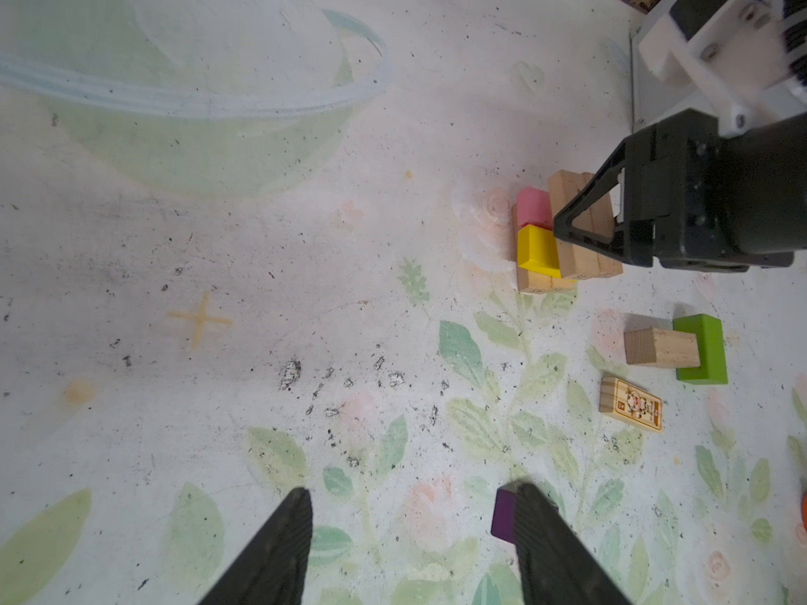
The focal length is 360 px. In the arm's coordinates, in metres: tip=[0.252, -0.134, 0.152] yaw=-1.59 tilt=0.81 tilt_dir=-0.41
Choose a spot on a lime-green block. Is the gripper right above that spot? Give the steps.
Lime-green block: pixel (701, 324)
Where the gripper would land: (326, 455)
Error right in the picture ≈ 0.354 m
Error up in the picture ≈ 0.099 m
Picture right, in the arm's axes = (cos(yaw), sin(yaw)) = (cos(-1.59), sin(-1.59)) = (-0.019, -1.000)
Picture up, in the arm's axes = (-sin(yaw), cos(yaw)) = (1.000, -0.019)
Move = error right · picture right + error up · picture up = 0.354 · (-0.019, -1.000) + 0.099 · (1.000, -0.019) = (0.092, -0.356) m
Goal = tip + move = (0.252, -0.134) + (0.092, -0.356) = (0.344, -0.490) m
Length of the move = √(0.092² + (-0.356)²) = 0.368 m
Lined up (within 0.02 m)? 0.368 ≥ 0.02, so no
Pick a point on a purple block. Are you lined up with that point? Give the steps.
Purple block: pixel (504, 496)
Where the gripper would land: (326, 455)
Error right in the picture ≈ 0.129 m
Error up in the picture ≈ -0.032 m
Picture right, in the arm's axes = (cos(yaw), sin(yaw)) = (cos(-1.59), sin(-1.59)) = (-0.019, -1.000)
Picture up, in the arm's axes = (-sin(yaw), cos(yaw)) = (1.000, -0.019)
Move = error right · picture right + error up · picture up = 0.129 · (-0.019, -1.000) + (-0.032) · (1.000, -0.019) = (-0.034, -0.128) m
Goal = tip + move = (0.252, -0.134) + (-0.034, -0.128) = (0.218, -0.262) m
Length of the move = √((-0.034)² + (-0.128)²) = 0.132 m
Lined up (within 0.02 m)? 0.132 ≥ 0.02, so no
